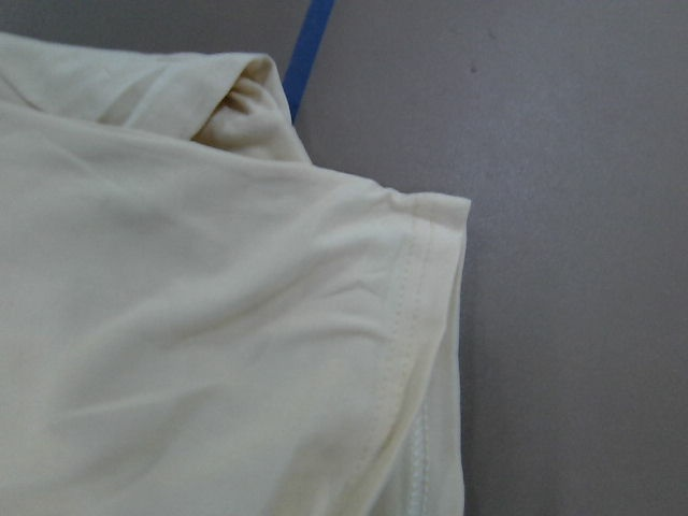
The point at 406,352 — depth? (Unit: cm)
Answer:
18.0 cm.
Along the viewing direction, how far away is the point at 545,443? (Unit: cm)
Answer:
18.8 cm.
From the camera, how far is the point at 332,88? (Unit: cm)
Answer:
21.5 cm.
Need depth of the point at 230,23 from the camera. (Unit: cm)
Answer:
21.8 cm.
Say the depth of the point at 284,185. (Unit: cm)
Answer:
19.2 cm.
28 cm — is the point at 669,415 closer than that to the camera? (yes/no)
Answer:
Yes.
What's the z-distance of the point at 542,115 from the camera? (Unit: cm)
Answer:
22.1 cm.
